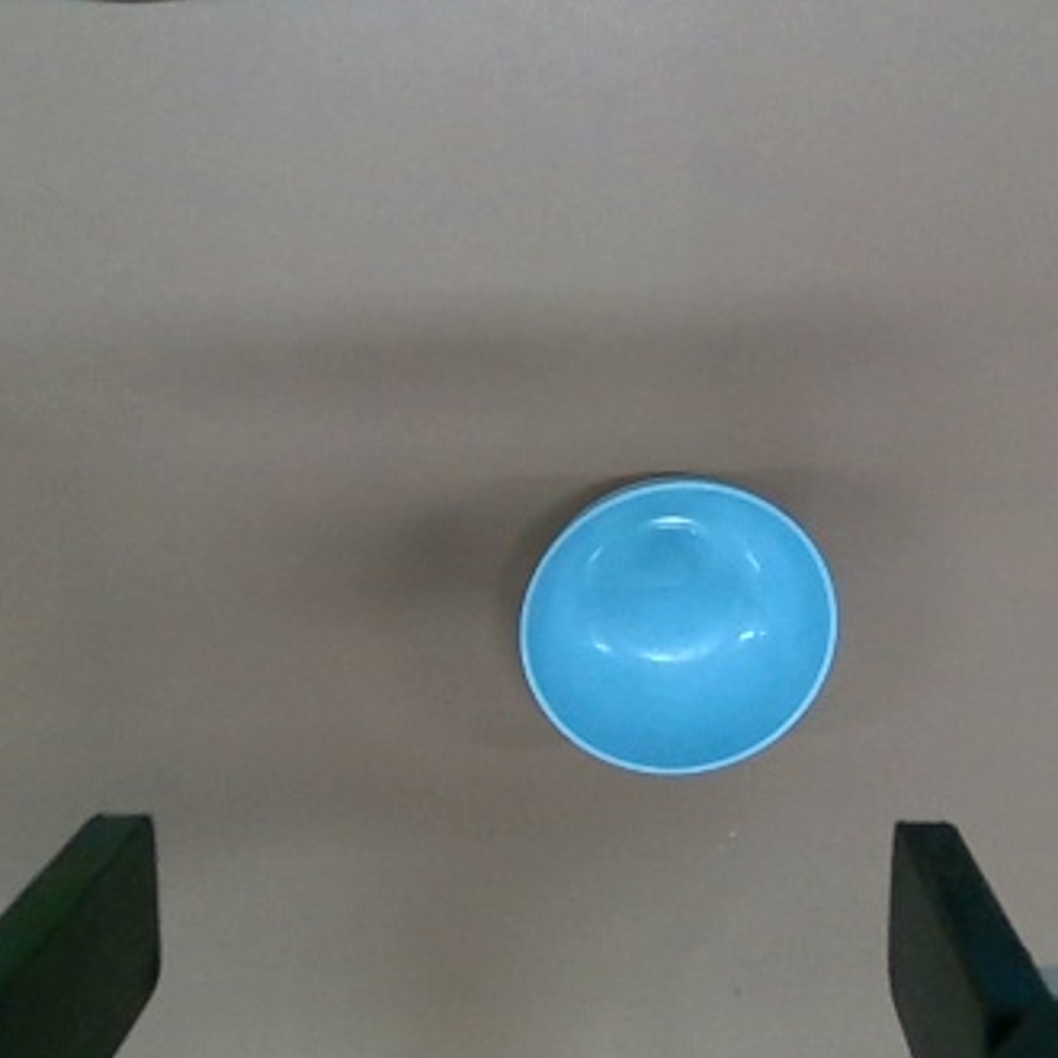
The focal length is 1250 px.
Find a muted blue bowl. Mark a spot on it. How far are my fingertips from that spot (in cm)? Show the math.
Where the fingertips would meet: pixel (531, 846), depth ~ 16.4 cm
Muted blue bowl: pixel (681, 626), depth ~ 57.1 cm
Forward = object depth - fingertip depth = 57.1 - 16.4 = 40.7 cm
Right of the fingertips ~ 4.3 cm
Down from the fingertips ~ 5.3 cm
Straight-line distance = sqrt(forward**2 + right**2 + down**2) = sqrt(40.7**2 + 4.3**2 + 5.3**2) = 41.3 cm
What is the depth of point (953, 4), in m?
0.52
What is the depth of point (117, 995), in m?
0.14
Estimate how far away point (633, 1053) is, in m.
0.64
